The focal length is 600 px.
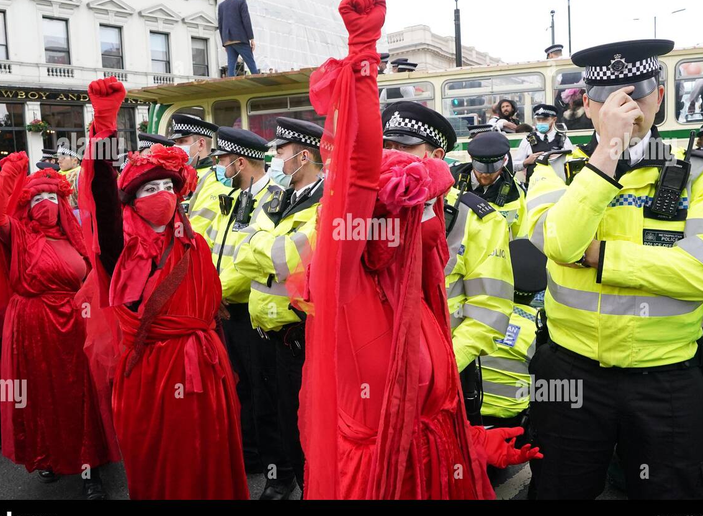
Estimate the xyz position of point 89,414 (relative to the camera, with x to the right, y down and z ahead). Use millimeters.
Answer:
(-1824, 1090, 4189)

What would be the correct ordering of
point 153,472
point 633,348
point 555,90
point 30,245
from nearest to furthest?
point 633,348, point 153,472, point 30,245, point 555,90

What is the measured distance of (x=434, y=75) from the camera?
10.3 metres

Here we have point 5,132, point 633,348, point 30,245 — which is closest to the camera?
point 633,348

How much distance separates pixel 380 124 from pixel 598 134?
3.34ft

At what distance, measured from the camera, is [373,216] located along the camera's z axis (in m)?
1.90

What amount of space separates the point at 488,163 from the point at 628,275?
8.71 feet

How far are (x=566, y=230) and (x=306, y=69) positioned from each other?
856 cm

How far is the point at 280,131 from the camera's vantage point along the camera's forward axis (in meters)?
4.00

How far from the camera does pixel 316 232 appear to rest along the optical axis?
5.99 ft

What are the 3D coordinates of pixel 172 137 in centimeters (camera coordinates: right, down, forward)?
(-188, -126, 631)

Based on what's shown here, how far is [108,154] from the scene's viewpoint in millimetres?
2882

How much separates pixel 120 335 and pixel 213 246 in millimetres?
1387

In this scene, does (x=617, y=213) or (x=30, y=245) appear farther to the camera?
(x=30, y=245)

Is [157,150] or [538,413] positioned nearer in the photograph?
[538,413]

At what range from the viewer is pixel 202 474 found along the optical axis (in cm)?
316

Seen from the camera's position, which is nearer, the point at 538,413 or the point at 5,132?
the point at 538,413

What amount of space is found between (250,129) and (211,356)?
28.3ft

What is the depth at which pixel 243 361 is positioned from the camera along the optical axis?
174 inches

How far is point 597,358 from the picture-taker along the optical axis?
7.31ft

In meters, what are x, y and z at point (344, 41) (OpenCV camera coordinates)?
(-0.27, -7.84, 21.62)

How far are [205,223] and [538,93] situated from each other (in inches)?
267

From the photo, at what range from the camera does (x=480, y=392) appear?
3213 mm
